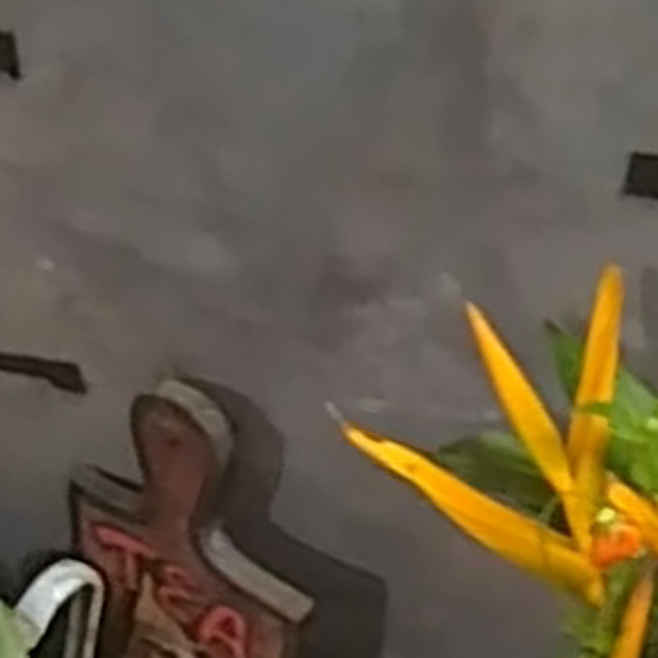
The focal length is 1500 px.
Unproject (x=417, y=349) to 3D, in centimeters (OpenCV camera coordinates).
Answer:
(3.7, 0.8, 61.4)

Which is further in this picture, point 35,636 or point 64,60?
point 35,636

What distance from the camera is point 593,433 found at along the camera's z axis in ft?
1.708

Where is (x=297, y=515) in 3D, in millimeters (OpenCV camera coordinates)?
(-15, 90, 717)

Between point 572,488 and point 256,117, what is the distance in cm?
17.2

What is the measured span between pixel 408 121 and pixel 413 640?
1.118 feet

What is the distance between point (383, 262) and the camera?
580 mm

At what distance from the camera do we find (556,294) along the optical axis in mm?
564

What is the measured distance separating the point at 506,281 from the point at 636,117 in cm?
9.1

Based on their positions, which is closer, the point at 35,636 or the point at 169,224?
the point at 169,224

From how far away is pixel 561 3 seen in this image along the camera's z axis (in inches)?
18.47

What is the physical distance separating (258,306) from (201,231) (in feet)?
0.149

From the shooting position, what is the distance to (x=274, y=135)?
1.766ft

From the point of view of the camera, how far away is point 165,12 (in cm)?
51.0

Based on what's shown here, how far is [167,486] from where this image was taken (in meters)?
0.658

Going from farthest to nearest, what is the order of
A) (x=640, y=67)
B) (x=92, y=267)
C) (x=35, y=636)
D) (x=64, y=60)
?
(x=35, y=636) > (x=92, y=267) > (x=64, y=60) > (x=640, y=67)

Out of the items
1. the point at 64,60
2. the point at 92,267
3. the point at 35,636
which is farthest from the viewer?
the point at 35,636

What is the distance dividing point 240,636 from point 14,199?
232 mm

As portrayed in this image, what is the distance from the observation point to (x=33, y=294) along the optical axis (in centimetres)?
63.6

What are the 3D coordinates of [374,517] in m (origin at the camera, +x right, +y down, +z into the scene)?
(0.022, 0.092, 0.726)

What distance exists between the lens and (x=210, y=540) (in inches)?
25.97

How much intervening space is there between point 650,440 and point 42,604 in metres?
0.325
